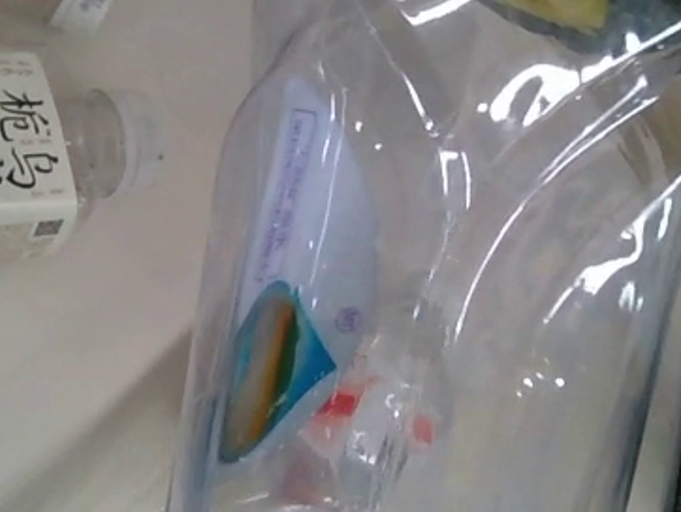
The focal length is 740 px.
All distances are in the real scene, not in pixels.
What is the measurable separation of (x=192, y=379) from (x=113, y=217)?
0.234ft

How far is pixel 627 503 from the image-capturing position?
0.408m

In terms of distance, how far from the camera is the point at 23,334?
25.4 centimetres

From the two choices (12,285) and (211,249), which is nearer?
(12,285)

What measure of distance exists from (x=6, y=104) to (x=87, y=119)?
1.11 inches

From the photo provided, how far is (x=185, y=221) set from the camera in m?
0.311

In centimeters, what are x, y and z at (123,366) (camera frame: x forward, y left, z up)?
(27.1, 7.9, -4.0)

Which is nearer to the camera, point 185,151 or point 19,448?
point 19,448

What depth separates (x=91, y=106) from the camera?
25.4cm

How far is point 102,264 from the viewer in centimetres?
28.1

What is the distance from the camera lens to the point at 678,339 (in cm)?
51.0

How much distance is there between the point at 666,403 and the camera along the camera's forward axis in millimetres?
470

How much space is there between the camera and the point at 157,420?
271 millimetres

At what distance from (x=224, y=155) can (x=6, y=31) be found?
102mm

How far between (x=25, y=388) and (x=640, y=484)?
333mm

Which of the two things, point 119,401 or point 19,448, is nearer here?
point 19,448

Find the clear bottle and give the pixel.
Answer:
(473,313)

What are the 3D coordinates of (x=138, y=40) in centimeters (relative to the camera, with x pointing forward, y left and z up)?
(33.5, 9.4, 10.0)
